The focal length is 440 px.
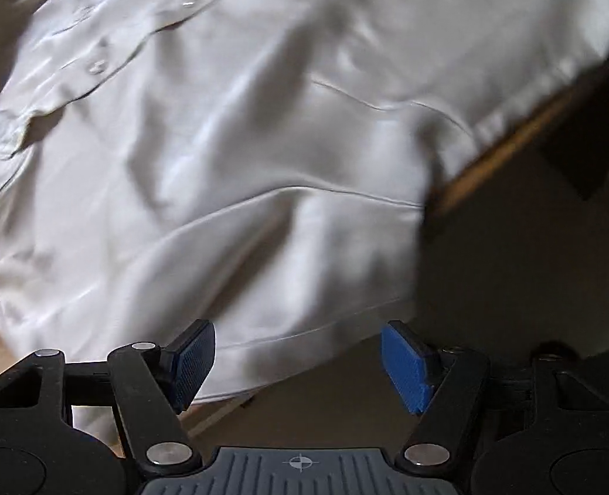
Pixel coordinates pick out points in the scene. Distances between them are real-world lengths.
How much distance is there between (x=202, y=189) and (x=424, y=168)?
0.356 ft

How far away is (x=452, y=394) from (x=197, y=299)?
0.449 feet

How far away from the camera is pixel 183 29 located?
0.255m

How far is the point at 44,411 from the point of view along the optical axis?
0.217ft

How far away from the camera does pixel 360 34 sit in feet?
0.721

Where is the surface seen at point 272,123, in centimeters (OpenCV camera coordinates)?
(-1.7, -6.3, 21.7)

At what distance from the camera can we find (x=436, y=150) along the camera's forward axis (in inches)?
7.69

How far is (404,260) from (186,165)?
122 mm

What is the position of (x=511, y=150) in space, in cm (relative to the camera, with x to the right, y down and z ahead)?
(10.1, -4.6, 19.2)

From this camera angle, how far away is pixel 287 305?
182 millimetres

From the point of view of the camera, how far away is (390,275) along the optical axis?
17.9cm

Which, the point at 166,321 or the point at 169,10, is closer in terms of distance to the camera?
the point at 166,321

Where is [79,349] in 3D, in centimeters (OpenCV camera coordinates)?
(-11.8, 5.6, 20.5)

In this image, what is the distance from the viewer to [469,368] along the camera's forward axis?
9.0cm

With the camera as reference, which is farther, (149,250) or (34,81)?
(34,81)

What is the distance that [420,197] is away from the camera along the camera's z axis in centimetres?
18.7

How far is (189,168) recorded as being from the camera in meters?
0.221

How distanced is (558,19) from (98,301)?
305mm

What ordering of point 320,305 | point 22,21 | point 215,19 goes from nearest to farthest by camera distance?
point 320,305, point 215,19, point 22,21

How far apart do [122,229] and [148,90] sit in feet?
0.299

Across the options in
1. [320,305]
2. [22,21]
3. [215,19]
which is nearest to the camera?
[320,305]

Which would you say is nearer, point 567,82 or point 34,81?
point 567,82
